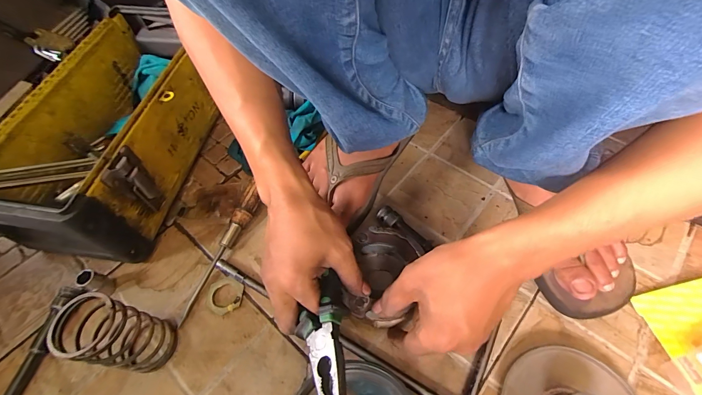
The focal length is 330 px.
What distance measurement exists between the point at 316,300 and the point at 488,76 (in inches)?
10.32

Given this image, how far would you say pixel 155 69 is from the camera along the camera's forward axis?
1.590 feet

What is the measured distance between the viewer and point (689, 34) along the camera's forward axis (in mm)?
101

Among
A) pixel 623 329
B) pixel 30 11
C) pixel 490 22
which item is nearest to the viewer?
pixel 490 22

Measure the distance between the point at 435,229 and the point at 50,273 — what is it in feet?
1.569

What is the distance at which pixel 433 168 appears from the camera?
1.489 ft

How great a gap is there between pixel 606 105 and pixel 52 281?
1.823ft

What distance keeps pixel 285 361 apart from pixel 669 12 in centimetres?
36.1

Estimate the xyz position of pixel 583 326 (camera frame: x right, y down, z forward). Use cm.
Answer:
(23.6, 13.1, 33.1)

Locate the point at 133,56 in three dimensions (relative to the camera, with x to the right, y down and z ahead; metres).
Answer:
(-0.366, -0.237, 0.549)

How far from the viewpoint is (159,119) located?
399 mm

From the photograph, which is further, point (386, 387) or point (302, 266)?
point (386, 387)

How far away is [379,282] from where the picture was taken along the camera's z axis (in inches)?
14.88

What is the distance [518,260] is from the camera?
0.240m

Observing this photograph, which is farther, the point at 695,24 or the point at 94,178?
the point at 94,178

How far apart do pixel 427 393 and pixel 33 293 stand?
46.3 centimetres

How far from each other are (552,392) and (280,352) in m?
0.260

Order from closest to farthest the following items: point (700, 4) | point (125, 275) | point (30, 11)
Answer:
point (700, 4) < point (125, 275) < point (30, 11)

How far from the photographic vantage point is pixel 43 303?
38.1cm

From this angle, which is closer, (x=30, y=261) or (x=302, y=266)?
(x=302, y=266)

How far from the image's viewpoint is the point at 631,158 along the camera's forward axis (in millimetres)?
208

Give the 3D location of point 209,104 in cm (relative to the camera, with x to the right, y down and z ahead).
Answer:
(-21.7, -14.3, 50.0)

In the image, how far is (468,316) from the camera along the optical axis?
25.1 cm
